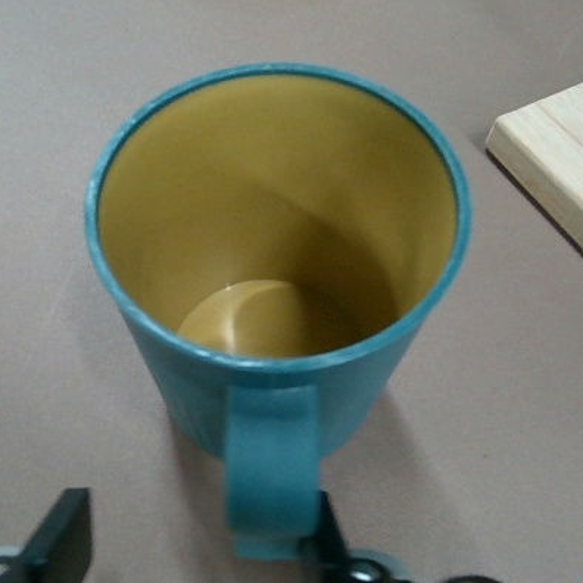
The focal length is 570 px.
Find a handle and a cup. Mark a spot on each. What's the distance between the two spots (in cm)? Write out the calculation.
Handle: at (271, 471), depth ~ 10.6 cm
Cup: at (278, 258), depth ~ 20.7 cm
Gap in the image plane ~ 5.2 cm
Depth gap = 20.7 - 10.6 = 10.1 cm
Distance = sqrt(gap in the image plane**2 + depth gap**2) = sqrt(5.2**2 + 10.1**2) = 11.4 cm
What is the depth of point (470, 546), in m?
0.177
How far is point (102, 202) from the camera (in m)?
0.129
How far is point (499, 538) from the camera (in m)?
0.177
